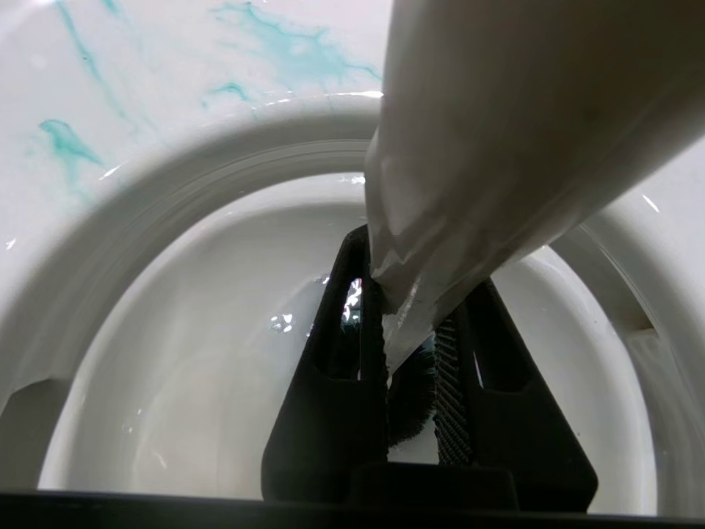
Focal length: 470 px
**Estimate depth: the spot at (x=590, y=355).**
0.235 metres.

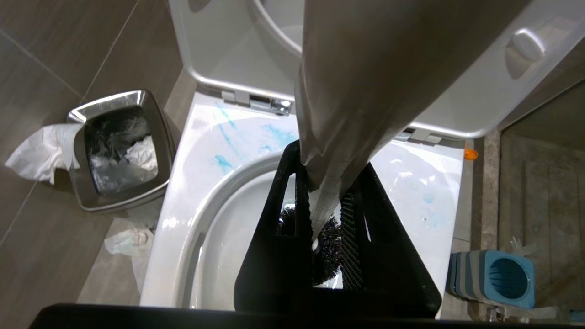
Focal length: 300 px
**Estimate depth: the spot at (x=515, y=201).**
0.799 metres.

